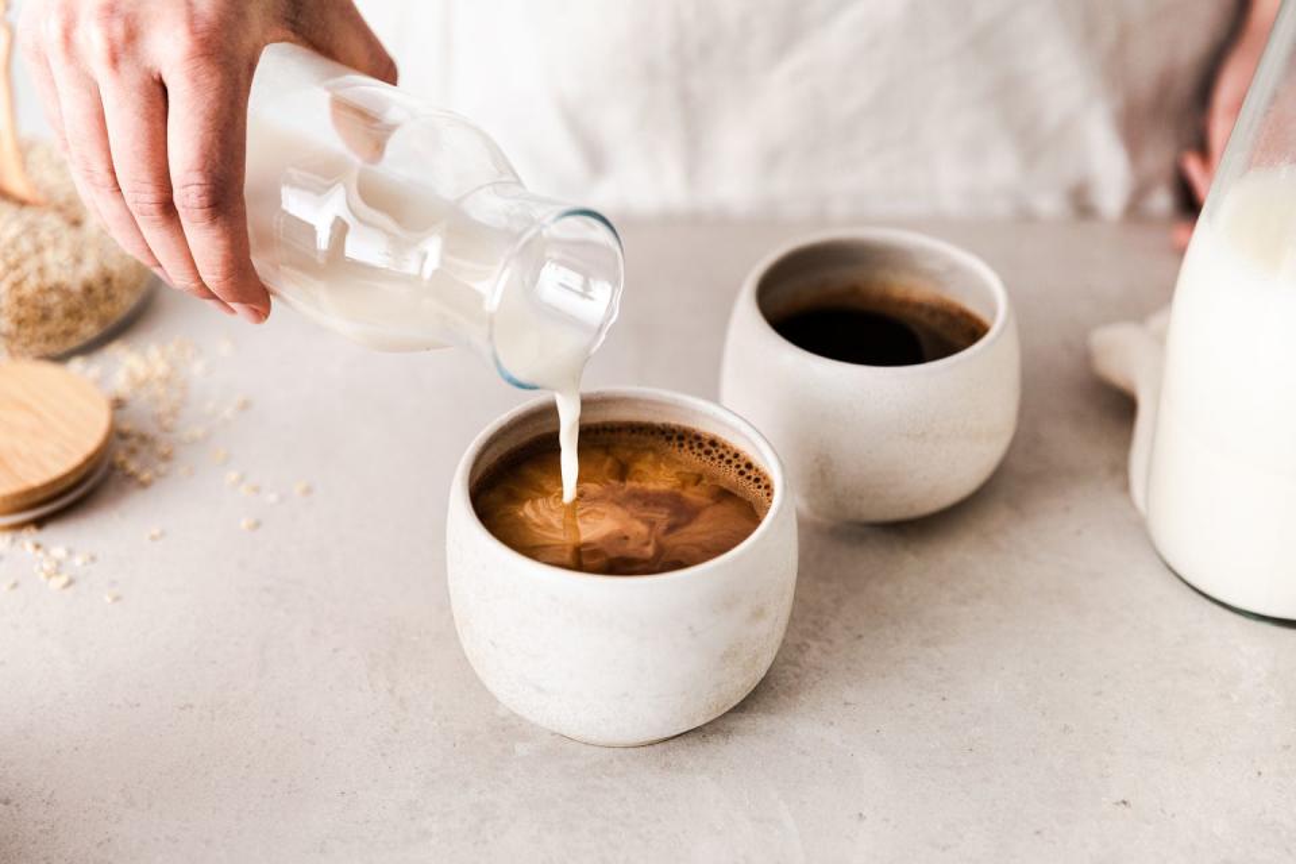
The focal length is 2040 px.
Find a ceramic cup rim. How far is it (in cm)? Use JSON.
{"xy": [647, 401], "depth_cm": 59.0}
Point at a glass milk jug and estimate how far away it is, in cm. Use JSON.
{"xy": [416, 226], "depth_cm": 52.9}
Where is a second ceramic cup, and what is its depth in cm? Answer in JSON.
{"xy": [876, 407], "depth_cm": 59.4}
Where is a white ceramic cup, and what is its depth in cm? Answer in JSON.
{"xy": [621, 618], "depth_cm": 51.6}
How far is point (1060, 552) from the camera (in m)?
0.637
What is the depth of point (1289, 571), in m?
0.590
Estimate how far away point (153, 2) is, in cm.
55.0
